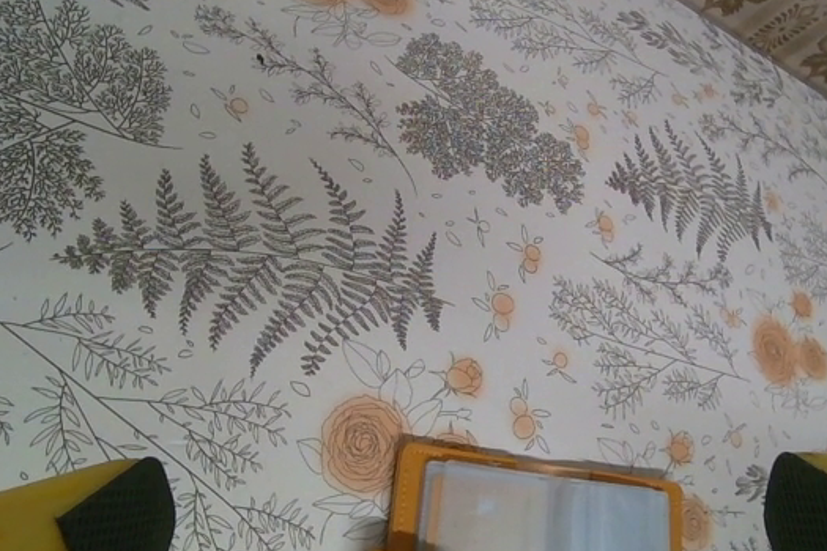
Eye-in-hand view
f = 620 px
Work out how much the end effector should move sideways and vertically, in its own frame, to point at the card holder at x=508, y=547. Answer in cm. Right by 2.0 cm; down by 15.3 cm
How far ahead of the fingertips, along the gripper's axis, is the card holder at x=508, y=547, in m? 0.113 m
